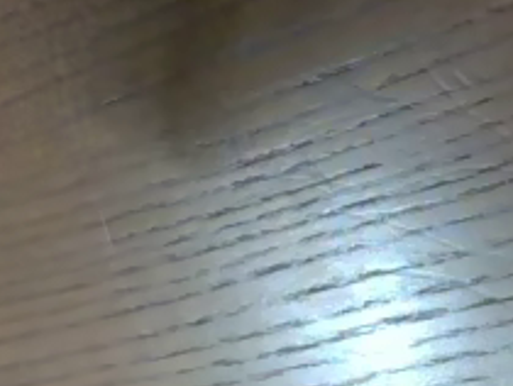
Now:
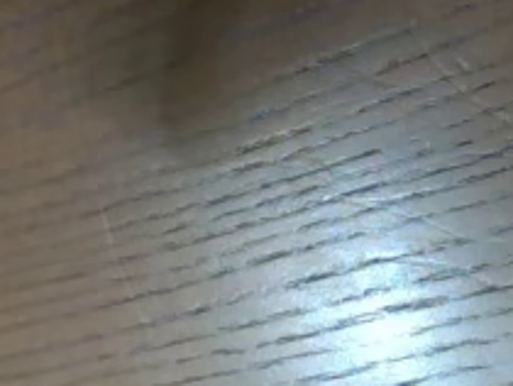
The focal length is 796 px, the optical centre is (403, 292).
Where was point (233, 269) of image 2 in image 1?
[234, 281]
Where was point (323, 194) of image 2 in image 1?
[324, 206]
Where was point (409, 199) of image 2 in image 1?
[409, 211]
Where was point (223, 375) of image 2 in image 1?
[223, 385]
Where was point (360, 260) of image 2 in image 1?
[359, 272]
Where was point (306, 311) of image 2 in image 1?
[306, 323]
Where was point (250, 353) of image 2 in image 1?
[250, 363]
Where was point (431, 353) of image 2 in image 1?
[430, 364]
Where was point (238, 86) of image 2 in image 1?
[239, 100]
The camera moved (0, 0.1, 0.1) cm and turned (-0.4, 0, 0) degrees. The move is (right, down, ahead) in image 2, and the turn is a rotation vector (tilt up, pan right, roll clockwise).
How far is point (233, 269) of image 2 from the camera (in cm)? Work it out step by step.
In image 1: (234, 281)
Lens distortion: small
Without the rotation = (234, 281) rotated by (0.4, 0, 0) degrees = (234, 275)
Shift in y = 275 - 269 = 6 px, too small to triangulate
Estimated depth ≈ 14.6 cm
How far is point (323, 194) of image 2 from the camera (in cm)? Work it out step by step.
In image 1: (324, 206)
Lens distortion: small
Without the rotation = (324, 206) rotated by (0.4, 0, 0) degrees = (324, 200)
Shift in y = 200 - 194 = 6 px, too small to triangulate
Estimated depth ≈ 13.6 cm
